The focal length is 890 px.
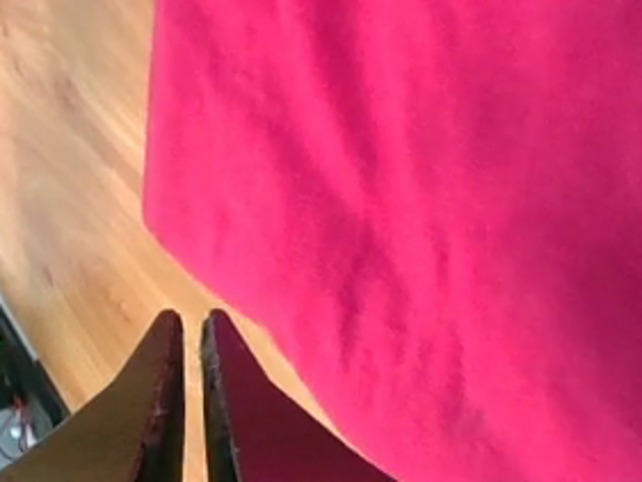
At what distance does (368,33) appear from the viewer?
17.5 centimetres

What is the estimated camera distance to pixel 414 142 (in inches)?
6.79

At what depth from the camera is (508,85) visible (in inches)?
5.88

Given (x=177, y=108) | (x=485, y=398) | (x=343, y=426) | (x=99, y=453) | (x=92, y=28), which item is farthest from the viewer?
(x=92, y=28)

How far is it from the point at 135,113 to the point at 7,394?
40.4 centimetres

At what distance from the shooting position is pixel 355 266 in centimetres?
19.7

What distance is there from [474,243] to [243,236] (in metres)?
0.082

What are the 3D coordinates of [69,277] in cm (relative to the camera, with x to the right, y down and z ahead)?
(-14.5, 2.1, 50.0)

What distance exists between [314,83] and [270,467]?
122 mm

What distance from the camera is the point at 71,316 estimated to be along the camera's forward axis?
1.706ft

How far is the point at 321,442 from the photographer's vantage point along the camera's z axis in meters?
0.091

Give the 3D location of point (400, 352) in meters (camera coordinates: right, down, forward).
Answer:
(0.016, 0.023, 0.188)

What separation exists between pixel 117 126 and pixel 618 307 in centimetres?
26.3

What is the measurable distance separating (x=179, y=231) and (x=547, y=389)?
0.133 m

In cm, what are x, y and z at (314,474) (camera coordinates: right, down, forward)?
(-0.1, 2.1, 8.1)

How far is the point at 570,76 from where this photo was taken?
0.458 feet

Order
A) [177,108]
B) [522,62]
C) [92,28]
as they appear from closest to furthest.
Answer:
[522,62] → [177,108] → [92,28]

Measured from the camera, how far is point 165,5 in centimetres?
22.7

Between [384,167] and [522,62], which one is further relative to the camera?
[384,167]

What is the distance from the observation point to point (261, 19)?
19.9cm

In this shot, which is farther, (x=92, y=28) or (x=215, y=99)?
(x=92, y=28)

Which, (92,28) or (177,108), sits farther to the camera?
(92,28)

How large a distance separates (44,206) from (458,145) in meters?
0.381
